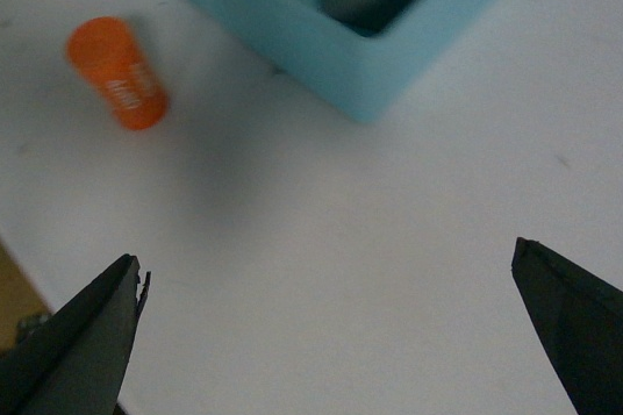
Operator: Do you know how wide the orange cylinder is (cm)?
Robot: About 4.0 centimeters.
Operator: how long the orange cylinder in real life
Give it in cm.
Robot: Estimated 9.1 centimeters.
Operator: Please report the distance between the lens and the orange cylinder. Give it in cm.
Robot: Roughly 30.2 centimeters from the viewpoint.
